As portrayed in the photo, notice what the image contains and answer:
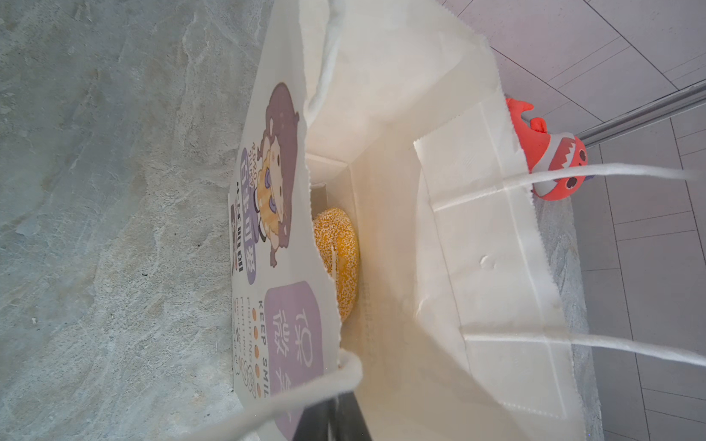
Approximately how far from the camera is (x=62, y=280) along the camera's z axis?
0.798 ft

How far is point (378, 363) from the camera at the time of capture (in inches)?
10.62

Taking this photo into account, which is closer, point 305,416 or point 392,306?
point 305,416

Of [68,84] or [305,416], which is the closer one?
[305,416]

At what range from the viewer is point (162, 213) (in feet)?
0.970

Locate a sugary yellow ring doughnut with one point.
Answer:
(336, 252)

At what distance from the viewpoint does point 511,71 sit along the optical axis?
651mm

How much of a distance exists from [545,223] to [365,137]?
599mm

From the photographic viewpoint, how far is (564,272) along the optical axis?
688 mm

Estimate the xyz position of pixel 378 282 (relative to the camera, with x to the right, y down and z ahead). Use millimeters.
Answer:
(24, 57, 283)

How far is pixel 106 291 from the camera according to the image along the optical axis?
0.847ft

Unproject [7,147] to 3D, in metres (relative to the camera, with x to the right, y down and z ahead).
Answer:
(-0.319, -0.063, 0.242)

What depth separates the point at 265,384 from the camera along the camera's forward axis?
161 millimetres

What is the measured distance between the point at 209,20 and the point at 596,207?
0.956 metres

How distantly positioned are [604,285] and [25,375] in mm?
1045

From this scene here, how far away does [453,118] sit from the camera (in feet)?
0.691

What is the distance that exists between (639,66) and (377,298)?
2.415ft

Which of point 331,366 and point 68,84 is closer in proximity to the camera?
point 331,366
